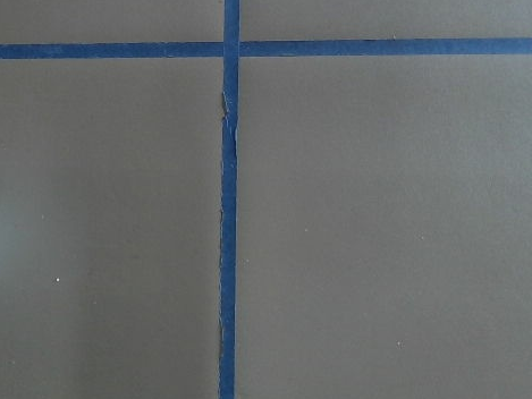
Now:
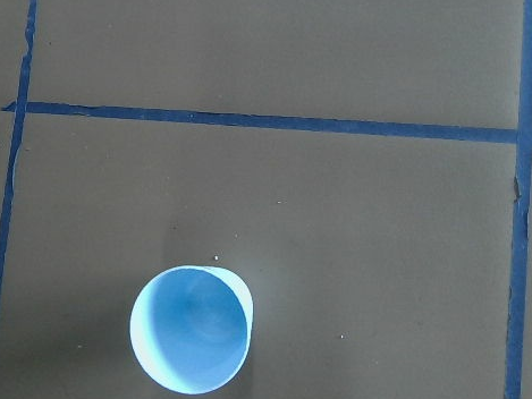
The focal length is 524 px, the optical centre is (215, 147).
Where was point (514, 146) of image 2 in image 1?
[220, 60]
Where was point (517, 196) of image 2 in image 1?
[225, 113]
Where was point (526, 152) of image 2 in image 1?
[232, 65]
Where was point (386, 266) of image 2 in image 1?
[98, 200]
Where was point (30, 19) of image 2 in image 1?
out of view
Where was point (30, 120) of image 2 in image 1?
out of view
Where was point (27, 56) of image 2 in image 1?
out of view
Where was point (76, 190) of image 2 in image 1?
out of view
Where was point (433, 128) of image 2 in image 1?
[139, 46]
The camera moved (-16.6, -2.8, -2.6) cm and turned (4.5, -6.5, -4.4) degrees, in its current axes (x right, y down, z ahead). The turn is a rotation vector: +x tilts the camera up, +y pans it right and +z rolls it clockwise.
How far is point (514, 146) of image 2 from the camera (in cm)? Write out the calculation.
In image 1: (220, 60)
Lens distortion: small
Corrected for the turn = (220, 60) rotated by (-4.5, 6.5, 4.4) degrees = (285, 104)
Disparity in x = 285 - 514 = -229 px
Pixels from centre = 285 - 215 = 70 px
Depth = (focal length * move right - pixels from centre * move ahead) / disparity = (524 * (-16.6) - 70 * (-2.6)) / (-229) = (-8698.4 - (-182)) / (-229) = -8516.4 / (-229) = 37.2 cm
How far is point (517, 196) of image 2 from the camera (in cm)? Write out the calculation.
In image 1: (225, 113)
Lens distortion: small
Corrected for the turn = (225, 113) rotated by (-4.5, 6.5, 4.4) degrees = (286, 157)
Disparity in x = 286 - 517 = -231 px
Pixels from centre = 286 - 215 = 71 px
Depth = (focal length * move right - pixels from centre * move ahead) / disparity = (524 * (-16.6) - 71 * (-2.6)) / (-231) = (-8698.4 - (-184.6)) / (-231) = -8513.8 / (-231) = 36.9 cm
